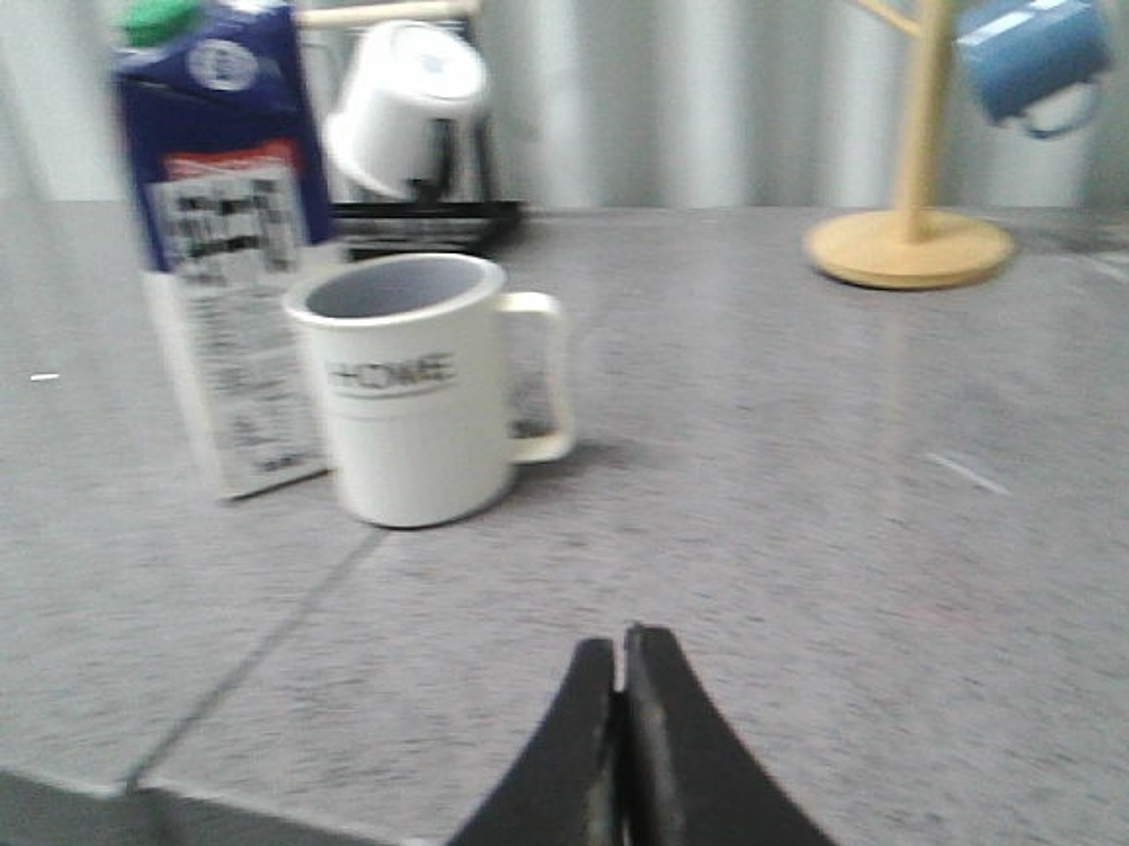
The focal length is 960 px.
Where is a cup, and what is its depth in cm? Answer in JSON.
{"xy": [400, 332], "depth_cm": 36.1}
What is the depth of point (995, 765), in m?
0.275
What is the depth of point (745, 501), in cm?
40.5
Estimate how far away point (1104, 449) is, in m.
0.417
